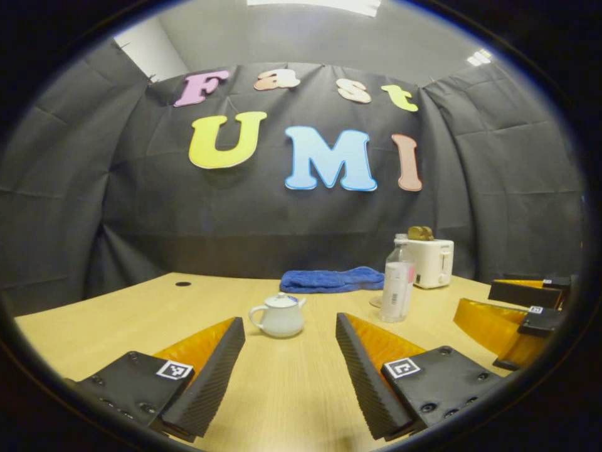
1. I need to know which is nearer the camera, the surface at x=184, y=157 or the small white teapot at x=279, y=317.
the small white teapot at x=279, y=317
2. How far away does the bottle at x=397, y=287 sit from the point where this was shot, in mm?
approx. 348 millimetres
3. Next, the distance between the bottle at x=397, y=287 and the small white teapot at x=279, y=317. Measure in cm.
approx. 23.7 centimetres
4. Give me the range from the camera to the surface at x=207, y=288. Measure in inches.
approx. 22.7 inches
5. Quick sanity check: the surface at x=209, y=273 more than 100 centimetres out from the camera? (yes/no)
no
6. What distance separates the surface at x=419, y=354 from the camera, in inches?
approx. 2.6 inches
